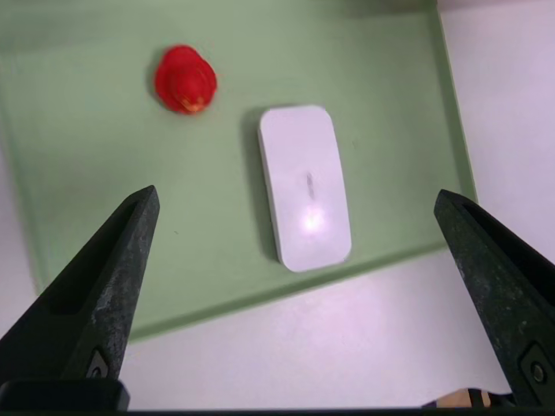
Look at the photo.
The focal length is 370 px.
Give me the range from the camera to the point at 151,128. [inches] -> 11.4 in.
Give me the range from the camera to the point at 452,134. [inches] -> 14.5 in.
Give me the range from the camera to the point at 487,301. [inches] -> 3.7 in.
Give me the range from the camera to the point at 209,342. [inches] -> 11.8 in.
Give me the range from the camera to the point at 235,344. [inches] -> 12.0 in.
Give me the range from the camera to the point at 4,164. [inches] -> 10.3 in.
